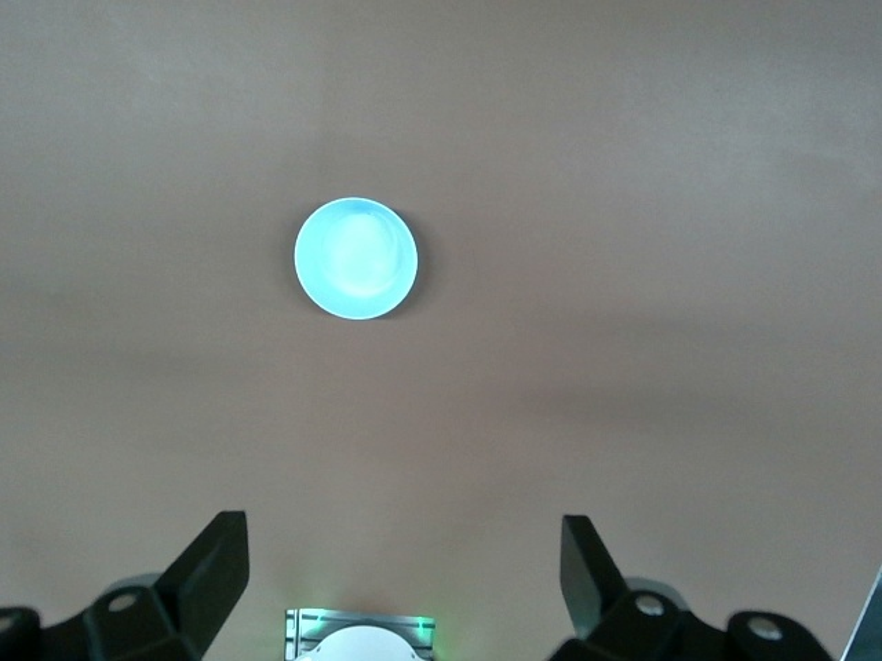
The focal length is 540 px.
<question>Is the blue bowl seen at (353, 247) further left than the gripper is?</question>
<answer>yes</answer>
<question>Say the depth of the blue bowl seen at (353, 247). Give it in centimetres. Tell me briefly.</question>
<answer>Close to 56.0 cm.</answer>
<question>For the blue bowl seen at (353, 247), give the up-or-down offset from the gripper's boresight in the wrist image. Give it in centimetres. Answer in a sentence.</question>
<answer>Go 10.3 cm up.</answer>
